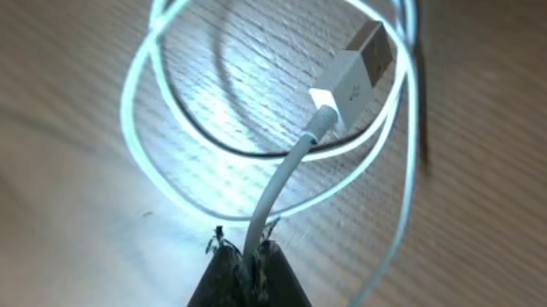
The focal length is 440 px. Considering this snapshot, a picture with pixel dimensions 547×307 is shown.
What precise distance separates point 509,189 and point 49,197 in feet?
0.766

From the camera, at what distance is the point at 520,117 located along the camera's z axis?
16.9 centimetres

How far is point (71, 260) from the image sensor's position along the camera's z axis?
267mm

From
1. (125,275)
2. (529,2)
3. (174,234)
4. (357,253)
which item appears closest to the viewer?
(529,2)

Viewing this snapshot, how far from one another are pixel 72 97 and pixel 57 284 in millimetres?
137

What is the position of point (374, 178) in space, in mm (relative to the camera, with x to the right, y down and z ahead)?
(43, 10, 194)

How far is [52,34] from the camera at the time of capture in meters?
0.203

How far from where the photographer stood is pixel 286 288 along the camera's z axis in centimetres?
7.4

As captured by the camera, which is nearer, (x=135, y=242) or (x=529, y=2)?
(x=529, y=2)

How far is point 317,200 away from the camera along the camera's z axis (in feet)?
0.674

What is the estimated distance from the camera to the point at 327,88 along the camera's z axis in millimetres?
135

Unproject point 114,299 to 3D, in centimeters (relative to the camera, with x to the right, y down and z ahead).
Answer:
(-9.9, 9.1, 27.2)

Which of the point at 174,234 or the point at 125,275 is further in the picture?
the point at 125,275

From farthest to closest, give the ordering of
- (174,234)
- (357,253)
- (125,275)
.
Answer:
(125,275) → (174,234) → (357,253)

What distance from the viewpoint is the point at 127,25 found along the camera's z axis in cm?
19.1

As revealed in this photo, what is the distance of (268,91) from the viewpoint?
0.189m

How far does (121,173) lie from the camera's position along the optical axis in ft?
0.749

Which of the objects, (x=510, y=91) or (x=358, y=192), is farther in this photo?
(x=358, y=192)

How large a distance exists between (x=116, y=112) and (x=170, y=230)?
0.229 ft

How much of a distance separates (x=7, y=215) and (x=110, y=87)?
12.7cm

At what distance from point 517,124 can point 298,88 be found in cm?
8.3

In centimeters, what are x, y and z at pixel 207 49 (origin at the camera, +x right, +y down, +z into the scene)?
(-2.9, -4.5, 18.7)

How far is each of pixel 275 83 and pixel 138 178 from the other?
0.304ft
